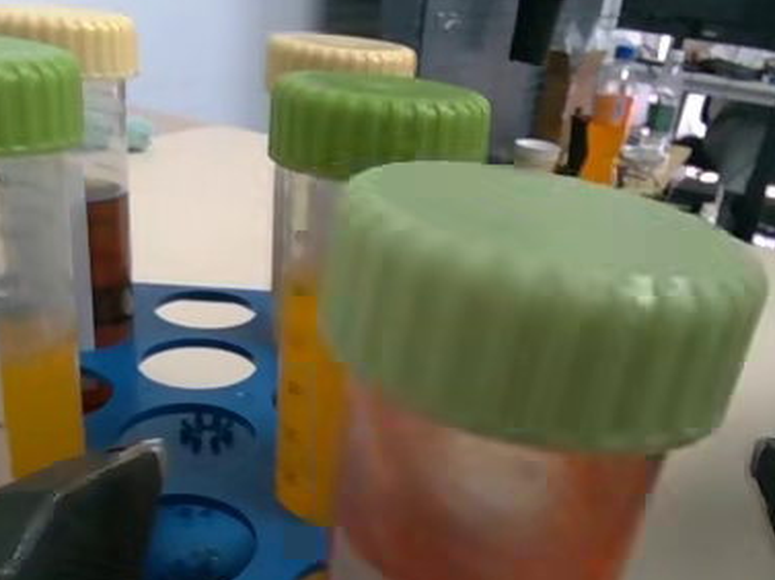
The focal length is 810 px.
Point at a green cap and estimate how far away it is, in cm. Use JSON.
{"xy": [527, 307], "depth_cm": 5.8}
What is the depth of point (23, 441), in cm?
13.7
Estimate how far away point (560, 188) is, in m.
0.08
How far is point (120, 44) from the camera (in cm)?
17.2
